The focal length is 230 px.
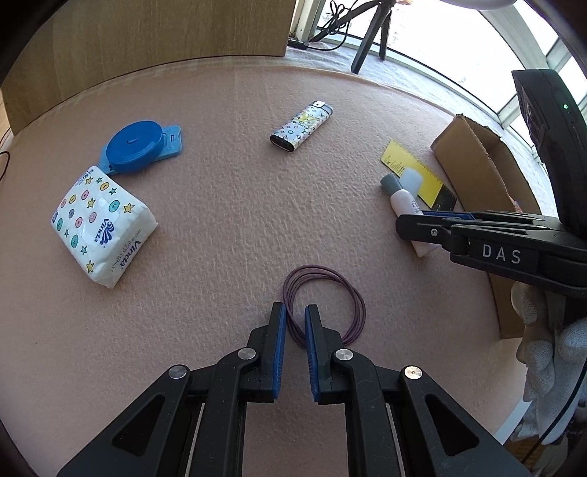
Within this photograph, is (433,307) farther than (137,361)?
Yes

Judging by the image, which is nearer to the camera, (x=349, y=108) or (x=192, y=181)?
(x=192, y=181)

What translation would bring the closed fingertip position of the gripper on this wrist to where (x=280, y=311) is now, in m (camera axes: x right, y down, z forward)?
(-0.007, -0.004, -0.020)

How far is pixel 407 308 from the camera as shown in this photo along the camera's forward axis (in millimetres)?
145

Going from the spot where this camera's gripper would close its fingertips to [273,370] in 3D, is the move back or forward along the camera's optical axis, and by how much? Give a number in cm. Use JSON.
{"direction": "back", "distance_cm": 5.9}

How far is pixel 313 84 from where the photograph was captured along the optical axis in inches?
8.65

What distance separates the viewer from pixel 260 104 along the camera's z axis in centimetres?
18.6

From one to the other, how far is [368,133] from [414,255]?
133mm

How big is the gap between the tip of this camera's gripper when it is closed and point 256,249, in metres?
0.043

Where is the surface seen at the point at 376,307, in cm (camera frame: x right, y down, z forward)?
(5.4, 3.8, 14.0)

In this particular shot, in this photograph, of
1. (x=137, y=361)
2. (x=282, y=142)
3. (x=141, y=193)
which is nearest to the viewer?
(x=137, y=361)

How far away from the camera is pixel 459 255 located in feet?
0.272

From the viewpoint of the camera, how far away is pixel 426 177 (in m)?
0.199

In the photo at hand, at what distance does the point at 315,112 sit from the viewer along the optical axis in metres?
0.182

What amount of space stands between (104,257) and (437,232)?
0.637 feet

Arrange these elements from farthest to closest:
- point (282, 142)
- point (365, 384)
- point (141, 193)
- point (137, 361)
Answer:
point (282, 142) > point (141, 193) > point (137, 361) > point (365, 384)

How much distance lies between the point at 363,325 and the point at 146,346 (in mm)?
134

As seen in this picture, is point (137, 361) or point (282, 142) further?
point (282, 142)

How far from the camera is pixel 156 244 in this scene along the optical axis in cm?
12.4

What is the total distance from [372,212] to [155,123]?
0.189 m

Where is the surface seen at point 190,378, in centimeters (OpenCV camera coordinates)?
(-3.6, 4.4, 6.3)

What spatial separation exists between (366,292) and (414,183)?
111 mm

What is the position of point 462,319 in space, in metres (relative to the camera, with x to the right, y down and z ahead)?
(0.149, 0.061, 0.153)

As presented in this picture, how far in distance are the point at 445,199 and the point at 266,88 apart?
224mm

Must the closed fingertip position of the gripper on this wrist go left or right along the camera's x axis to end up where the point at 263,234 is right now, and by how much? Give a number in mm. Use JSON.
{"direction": "left", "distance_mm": 19}

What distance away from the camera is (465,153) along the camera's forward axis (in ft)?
0.575

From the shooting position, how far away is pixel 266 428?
0.101 metres
